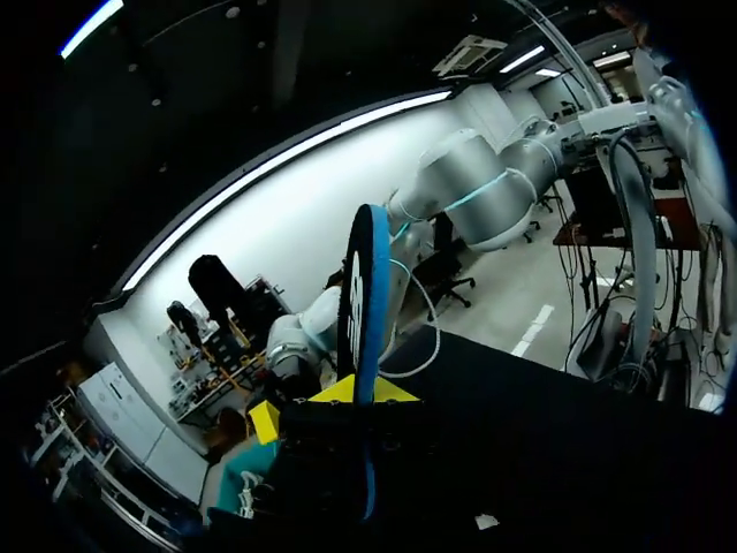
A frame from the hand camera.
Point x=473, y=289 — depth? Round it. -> Approximately 8 ft
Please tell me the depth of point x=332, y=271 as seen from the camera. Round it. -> Approximately 10 ft
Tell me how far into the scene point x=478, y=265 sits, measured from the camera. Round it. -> Approximately 9 ft
